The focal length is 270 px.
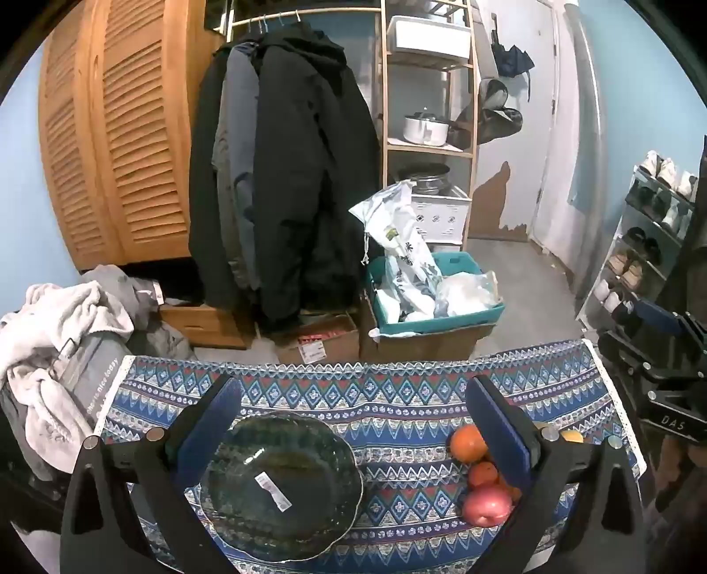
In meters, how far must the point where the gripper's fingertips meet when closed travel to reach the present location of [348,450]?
0.270

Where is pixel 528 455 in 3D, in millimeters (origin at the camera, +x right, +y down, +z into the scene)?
(49, 44, 54)

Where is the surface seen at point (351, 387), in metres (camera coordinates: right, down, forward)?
(-0.001, 0.159, 0.466)

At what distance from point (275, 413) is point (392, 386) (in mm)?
205

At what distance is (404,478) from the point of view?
330mm

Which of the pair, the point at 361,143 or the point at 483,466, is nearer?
the point at 483,466

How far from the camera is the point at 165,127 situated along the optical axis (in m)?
0.460

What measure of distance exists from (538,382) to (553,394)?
47mm

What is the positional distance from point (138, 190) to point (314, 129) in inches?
21.35

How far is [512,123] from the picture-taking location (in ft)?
2.029

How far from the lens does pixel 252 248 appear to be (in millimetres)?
597

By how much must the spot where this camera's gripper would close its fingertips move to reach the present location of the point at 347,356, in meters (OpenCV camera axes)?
(-0.014, 0.153, 0.734)

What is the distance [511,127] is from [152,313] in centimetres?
141.3

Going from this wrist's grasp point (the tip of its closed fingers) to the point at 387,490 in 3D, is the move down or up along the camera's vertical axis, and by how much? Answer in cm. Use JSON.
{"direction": "down", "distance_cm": 23.5}

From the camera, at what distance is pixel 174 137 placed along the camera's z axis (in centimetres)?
48.1

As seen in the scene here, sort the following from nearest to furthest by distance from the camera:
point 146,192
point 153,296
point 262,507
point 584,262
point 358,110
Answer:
point 262,507, point 146,192, point 358,110, point 153,296, point 584,262

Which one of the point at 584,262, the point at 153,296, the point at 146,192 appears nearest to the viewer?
the point at 146,192

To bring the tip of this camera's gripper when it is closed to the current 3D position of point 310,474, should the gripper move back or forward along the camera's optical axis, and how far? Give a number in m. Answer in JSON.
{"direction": "forward", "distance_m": 0.217}

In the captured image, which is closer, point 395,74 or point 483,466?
point 483,466

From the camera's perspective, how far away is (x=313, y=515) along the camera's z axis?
0.971ft

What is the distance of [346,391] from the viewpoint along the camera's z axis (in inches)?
18.15

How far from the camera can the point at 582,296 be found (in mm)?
1187

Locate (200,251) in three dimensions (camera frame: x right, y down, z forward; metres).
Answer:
(-0.390, -0.119, 0.614)

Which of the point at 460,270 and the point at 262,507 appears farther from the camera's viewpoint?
the point at 460,270

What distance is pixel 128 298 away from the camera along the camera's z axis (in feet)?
2.036

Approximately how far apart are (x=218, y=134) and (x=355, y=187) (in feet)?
1.151

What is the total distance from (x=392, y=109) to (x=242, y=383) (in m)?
1.020
